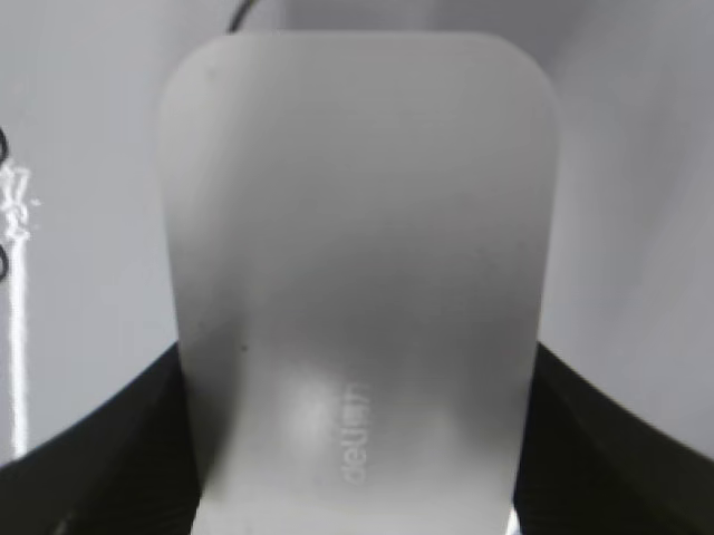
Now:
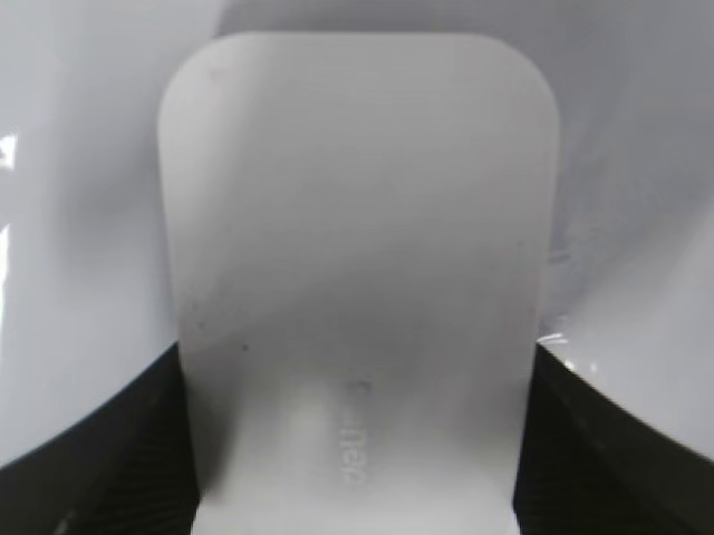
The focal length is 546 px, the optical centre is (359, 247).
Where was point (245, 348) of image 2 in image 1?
moved
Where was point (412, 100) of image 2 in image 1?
out of view
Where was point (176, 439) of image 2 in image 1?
on the gripper
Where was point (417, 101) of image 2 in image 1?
out of view
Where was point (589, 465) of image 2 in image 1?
on the gripper
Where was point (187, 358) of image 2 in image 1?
on the gripper
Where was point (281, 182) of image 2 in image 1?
out of view
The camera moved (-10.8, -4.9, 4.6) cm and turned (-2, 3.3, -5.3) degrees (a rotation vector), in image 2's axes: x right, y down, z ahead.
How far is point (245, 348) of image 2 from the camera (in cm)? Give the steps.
Same point in image 1: it moved, so can't triangulate
Depth by eye ≈ 9.3 cm
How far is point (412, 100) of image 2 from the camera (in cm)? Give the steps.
Same point in image 1: out of view, so can't triangulate
Depth by eye ≈ 8.2 cm
